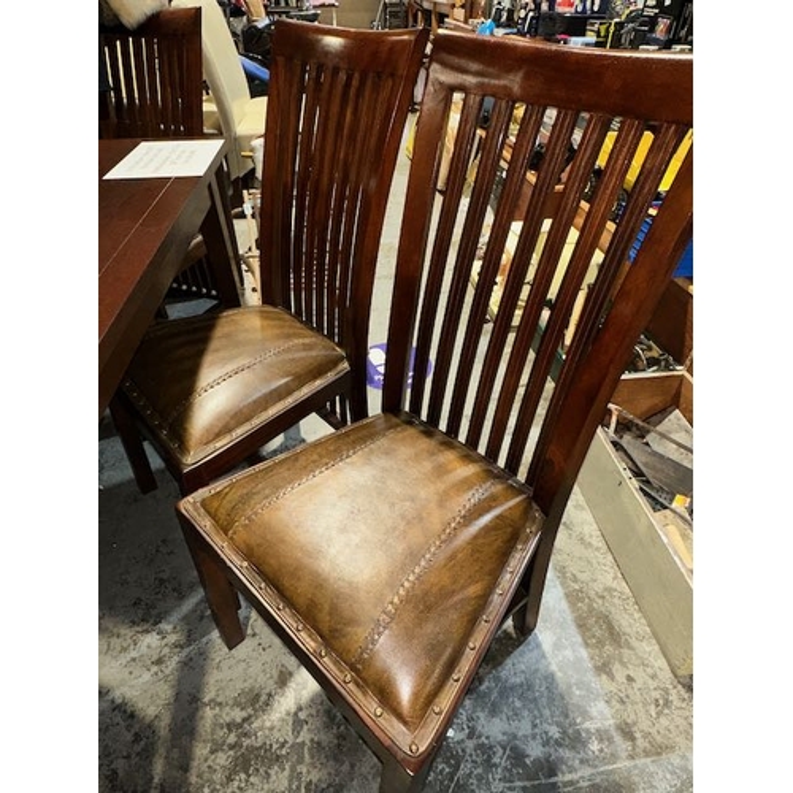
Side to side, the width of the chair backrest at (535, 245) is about 0.369m.
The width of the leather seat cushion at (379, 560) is 0.384m.
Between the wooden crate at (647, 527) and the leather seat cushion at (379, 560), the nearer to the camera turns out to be the leather seat cushion.
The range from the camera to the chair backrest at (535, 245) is 0.811m.
